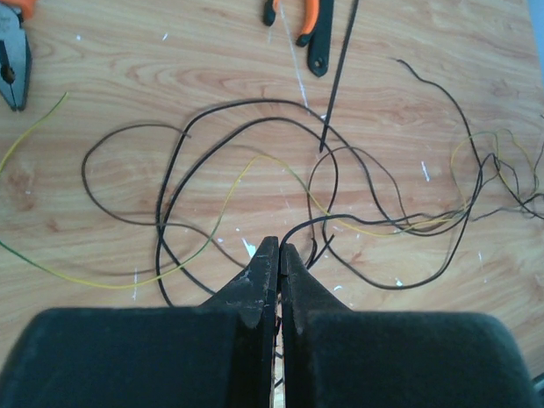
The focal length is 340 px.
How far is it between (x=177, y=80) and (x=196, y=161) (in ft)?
0.229

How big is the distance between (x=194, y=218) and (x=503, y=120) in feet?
1.684

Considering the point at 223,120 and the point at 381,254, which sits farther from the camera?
the point at 381,254

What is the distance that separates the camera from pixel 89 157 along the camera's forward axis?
245mm

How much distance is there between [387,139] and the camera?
0.393 metres

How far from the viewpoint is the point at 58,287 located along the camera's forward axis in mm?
225

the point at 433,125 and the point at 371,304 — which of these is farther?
the point at 433,125

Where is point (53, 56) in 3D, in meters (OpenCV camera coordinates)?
(-0.155, -0.104, 0.244)

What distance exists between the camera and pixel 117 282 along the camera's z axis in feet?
0.792

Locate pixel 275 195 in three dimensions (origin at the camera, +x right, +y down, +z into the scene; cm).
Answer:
(0.3, -0.8, 31.2)

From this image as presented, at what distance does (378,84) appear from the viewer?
1.311 feet

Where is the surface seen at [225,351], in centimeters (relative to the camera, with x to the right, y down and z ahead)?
(-0.5, 1.6, 3.6)

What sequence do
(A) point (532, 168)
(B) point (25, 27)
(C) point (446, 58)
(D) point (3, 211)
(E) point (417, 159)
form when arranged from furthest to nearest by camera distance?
(A) point (532, 168) > (C) point (446, 58) > (E) point (417, 159) > (B) point (25, 27) > (D) point (3, 211)

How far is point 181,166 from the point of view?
0.904 ft

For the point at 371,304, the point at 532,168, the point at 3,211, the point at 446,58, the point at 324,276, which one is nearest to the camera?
the point at 3,211

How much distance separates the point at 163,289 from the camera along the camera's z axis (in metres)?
0.252

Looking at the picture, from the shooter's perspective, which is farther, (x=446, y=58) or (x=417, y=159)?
(x=446, y=58)

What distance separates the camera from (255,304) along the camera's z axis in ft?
0.264

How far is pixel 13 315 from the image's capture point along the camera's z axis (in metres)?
0.212

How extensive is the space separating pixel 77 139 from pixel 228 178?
115 millimetres

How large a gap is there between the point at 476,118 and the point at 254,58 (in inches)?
13.98

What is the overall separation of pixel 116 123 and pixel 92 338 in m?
0.256

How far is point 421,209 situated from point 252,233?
8.79 inches
